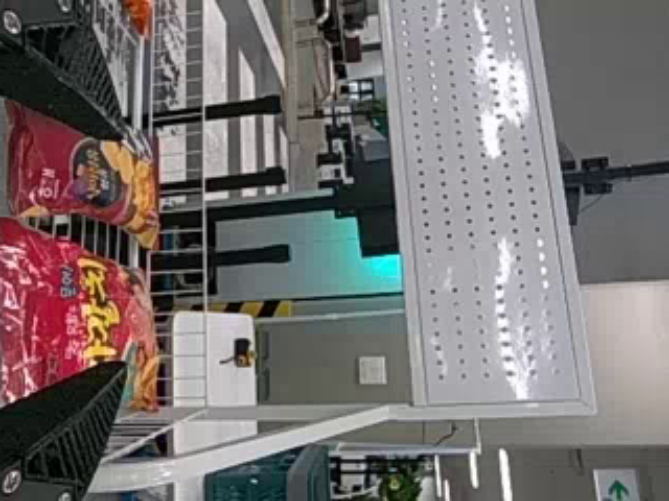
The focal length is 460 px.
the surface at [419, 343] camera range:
521 millimetres
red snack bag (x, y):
[67, 314]
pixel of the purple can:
can't see any purple can
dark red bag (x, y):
[78, 174]
